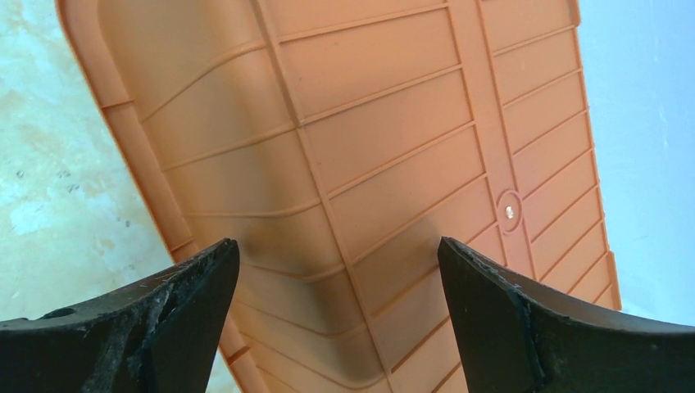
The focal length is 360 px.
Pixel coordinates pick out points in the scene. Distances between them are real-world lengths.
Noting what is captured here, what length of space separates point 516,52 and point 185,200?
0.602ft

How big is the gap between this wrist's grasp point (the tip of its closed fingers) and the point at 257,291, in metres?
0.043

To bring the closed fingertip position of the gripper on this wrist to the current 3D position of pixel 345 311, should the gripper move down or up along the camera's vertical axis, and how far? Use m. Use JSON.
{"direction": "down", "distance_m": 0.021}

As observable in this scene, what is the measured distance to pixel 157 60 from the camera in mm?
137

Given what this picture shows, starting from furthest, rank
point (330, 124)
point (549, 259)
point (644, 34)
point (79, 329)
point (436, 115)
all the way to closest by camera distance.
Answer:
point (644, 34), point (549, 259), point (436, 115), point (330, 124), point (79, 329)

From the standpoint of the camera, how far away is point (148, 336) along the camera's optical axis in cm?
8.1

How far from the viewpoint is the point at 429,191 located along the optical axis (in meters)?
0.149

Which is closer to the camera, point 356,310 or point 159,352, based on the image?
point 159,352

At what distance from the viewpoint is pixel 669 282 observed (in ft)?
1.330

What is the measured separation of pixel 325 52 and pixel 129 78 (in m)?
0.105

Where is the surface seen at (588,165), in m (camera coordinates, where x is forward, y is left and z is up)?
(0.229, -0.157, 0.022)

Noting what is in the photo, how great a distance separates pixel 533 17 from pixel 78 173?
242mm

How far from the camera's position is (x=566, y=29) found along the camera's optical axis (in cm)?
20.6

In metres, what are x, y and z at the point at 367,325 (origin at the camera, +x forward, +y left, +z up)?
(0.134, -0.007, -0.048)

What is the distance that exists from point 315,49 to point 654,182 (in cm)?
43.0

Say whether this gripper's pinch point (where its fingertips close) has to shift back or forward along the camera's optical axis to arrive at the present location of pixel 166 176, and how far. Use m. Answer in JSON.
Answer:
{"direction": "forward", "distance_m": 0.033}

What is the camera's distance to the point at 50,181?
16.0cm

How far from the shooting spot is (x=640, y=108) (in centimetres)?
36.0

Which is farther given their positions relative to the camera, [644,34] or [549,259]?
[644,34]

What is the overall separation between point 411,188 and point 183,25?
100mm

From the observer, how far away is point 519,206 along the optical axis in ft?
0.613

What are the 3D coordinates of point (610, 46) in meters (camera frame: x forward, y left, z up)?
(0.359, -0.269, 0.157)

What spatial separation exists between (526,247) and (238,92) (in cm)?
16.7

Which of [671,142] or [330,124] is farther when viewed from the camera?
[671,142]

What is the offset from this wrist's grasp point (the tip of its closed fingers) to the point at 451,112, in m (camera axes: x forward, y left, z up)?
(0.005, -0.049, 0.058)

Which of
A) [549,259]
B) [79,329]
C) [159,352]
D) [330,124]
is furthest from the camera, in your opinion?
[549,259]

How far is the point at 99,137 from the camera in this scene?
17.0 cm
